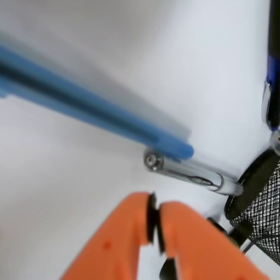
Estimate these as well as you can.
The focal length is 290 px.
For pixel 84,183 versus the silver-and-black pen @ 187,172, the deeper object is the silver-and-black pen @ 187,172.
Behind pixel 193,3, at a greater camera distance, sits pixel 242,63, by 4.0 cm.
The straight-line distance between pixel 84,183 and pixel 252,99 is 10.8 cm.
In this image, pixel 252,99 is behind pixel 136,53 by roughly 7.4 cm.
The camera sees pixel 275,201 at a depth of 23.1 cm.
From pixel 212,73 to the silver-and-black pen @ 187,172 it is 4.7 cm.
